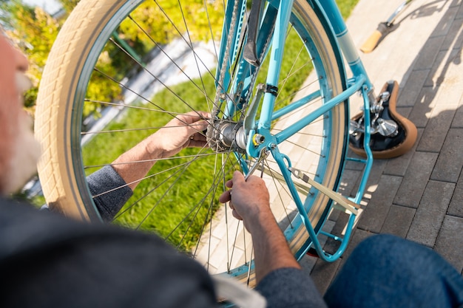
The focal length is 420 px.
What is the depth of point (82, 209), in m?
0.704
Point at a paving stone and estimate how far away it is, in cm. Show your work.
Pixel: (430, 213)
Endpoints: (418, 242), (444, 182)
Span in the image = √((444 - 418)² + (242 - 182)²) = 65 px
True span ≈ 17.1 cm
Distance from the camera = focal length × true span / span in the image = 420 × 17.1 / 65 = 110.5 cm
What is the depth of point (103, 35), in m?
0.709
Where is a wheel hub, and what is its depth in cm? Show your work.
Pixel: (226, 136)
Endpoints: (207, 131), (245, 140)
Span in the image = √((245 - 207)² + (140 - 131)²) = 39 px
True span ≈ 9.0 cm
Distance from the camera = focal length × true span / span in the image = 420 × 9.0 / 39 = 96.9 cm
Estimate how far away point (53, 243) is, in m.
0.439
